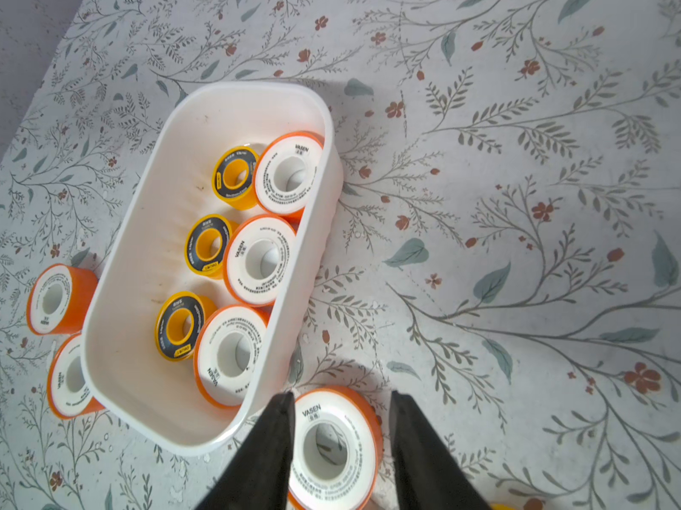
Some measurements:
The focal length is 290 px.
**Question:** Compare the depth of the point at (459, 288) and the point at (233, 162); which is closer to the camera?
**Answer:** The point at (459, 288)

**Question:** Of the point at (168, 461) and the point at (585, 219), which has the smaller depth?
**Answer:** The point at (585, 219)

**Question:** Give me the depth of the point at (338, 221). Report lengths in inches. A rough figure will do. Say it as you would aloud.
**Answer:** Ten inches

